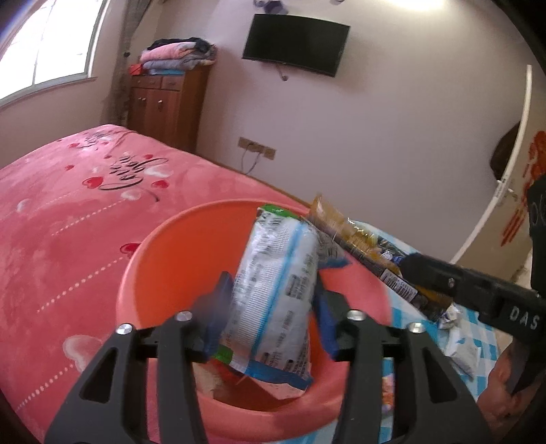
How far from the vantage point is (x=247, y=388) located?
19.2 cm

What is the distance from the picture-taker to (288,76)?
1.25 metres

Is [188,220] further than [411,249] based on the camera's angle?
No

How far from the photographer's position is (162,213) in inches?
20.07

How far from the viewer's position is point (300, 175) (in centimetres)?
159.0

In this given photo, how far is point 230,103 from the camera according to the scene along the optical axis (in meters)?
1.54

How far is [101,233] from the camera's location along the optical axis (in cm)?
38.8

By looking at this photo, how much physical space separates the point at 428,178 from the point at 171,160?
1550 millimetres

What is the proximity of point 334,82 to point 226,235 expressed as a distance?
141.4cm

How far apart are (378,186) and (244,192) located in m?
1.10

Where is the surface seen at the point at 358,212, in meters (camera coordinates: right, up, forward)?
(0.680, 0.083, 1.506)

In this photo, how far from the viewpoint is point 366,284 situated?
0.18m

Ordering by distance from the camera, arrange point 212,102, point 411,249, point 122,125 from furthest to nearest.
point 122,125 > point 212,102 > point 411,249

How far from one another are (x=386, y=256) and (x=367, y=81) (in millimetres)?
1428

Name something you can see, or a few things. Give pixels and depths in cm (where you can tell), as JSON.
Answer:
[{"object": "dark screen", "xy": [295, 42]}, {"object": "wooden cabinet", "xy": [167, 106], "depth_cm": 145.0}, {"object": "white-and-blue packet", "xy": [273, 290], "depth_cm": 9.5}]

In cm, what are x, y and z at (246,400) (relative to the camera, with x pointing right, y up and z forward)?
(-2.7, -20.6, 17.9)

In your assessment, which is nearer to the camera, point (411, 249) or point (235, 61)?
point (411, 249)

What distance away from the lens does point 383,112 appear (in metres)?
1.09
